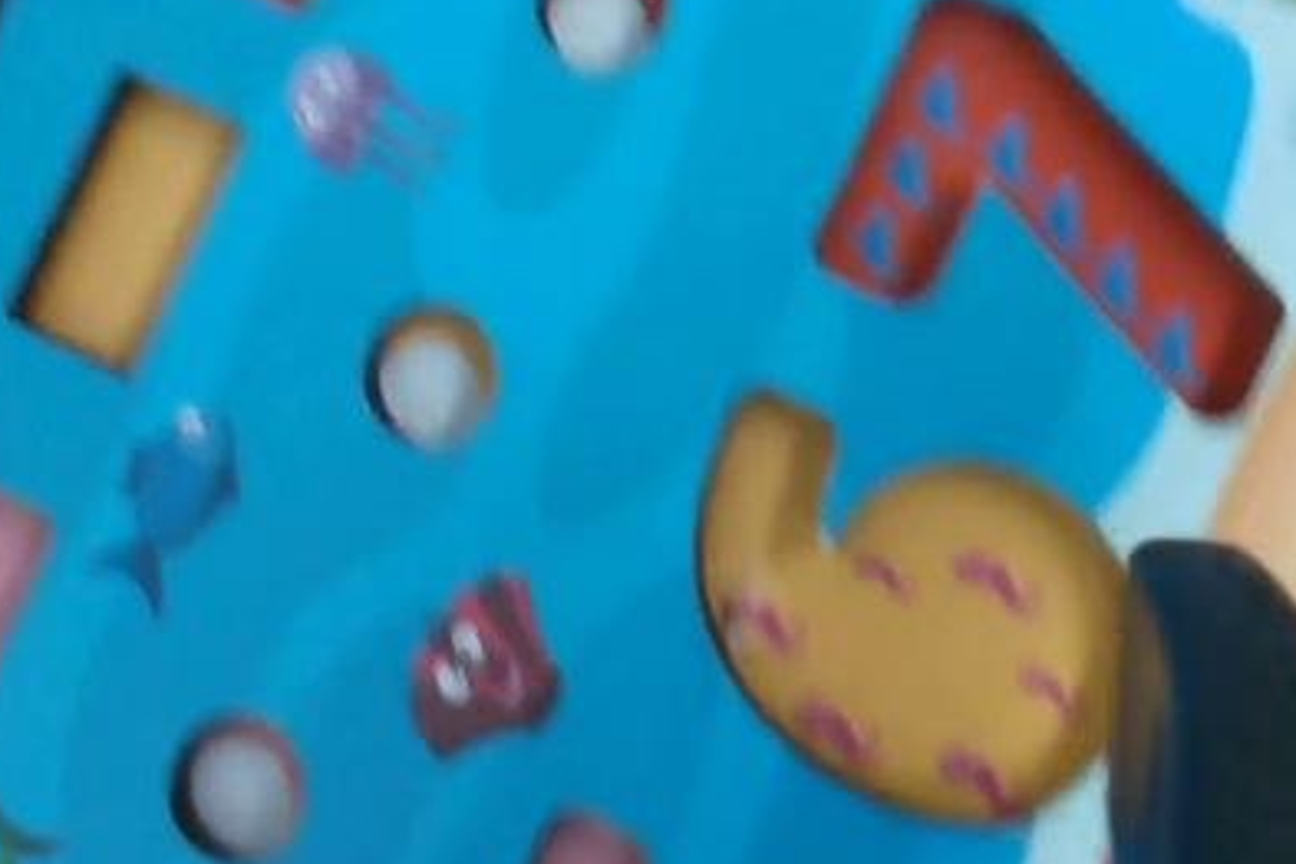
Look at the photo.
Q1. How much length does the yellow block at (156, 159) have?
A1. about 2.5 cm

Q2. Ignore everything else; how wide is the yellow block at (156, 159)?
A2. about 1.3 cm

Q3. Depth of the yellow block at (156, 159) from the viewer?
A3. about 18.8 cm

